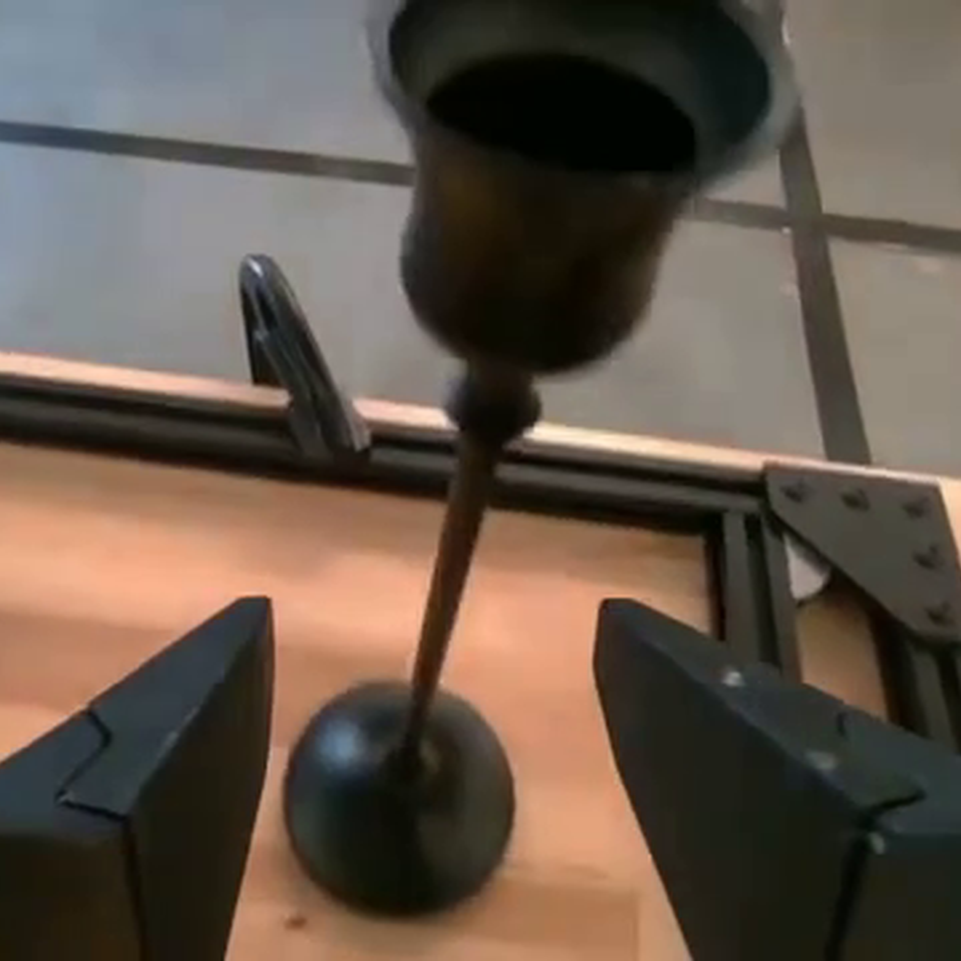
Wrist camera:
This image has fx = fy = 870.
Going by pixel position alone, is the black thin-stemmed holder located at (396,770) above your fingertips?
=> no
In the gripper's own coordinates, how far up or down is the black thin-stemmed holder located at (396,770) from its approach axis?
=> 10.7 cm down
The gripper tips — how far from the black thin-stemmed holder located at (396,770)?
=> about 15.0 cm
